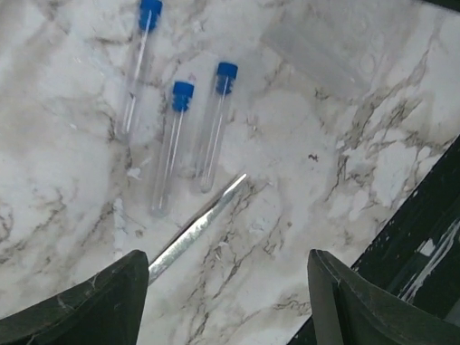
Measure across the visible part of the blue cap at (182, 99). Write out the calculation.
Real size ≈ 1.8 cm
Endpoints: (182, 81), (182, 111)
Size in pixels = 111 − 81 = 30 px
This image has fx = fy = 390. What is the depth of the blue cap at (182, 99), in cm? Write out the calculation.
Depth = focal length × real size / size in pixels = 390 × 1.8 / 30 = 23.4 cm
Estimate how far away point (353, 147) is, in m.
0.31
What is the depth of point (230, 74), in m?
0.25
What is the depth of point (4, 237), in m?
0.22
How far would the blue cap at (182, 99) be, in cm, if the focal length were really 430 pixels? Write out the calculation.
Depth = focal length × real size / size in pixels = 430 × 1.8 / 30 = 25.8 cm
